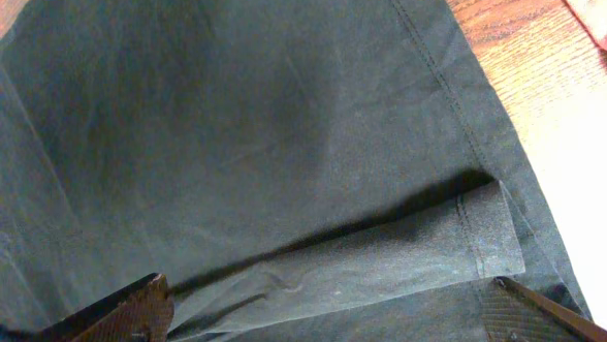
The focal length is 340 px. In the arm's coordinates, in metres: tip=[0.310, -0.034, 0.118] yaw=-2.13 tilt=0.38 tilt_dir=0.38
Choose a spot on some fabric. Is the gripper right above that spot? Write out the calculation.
Fabric: at (260, 146)
Spot straight below the gripper: (390, 185)
Gap right in the picture: about -0.092 m
Gap up in the picture: about 0.021 m
Picture right, in the arm's axes = (cos(yaw), sin(yaw)) = (cos(-2.13), sin(-2.13)) = (-0.531, -0.848)
Picture up, in the arm's axes = (-sin(yaw), cos(yaw)) = (0.848, -0.531)
Move = gap right * picture right + gap up * picture up = -0.092 * (-0.531, -0.848) + 0.021 * (0.848, -0.531) = (0.067, 0.067) m
Goal = tip + move = (0.310, -0.034) + (0.067, 0.067) = (0.377, 0.033) m
Length of the move = sqrt(0.067^2 + 0.067^2) = 0.095 m
Lined up (within 0.02 m)? 0.095 >= 0.02, so no
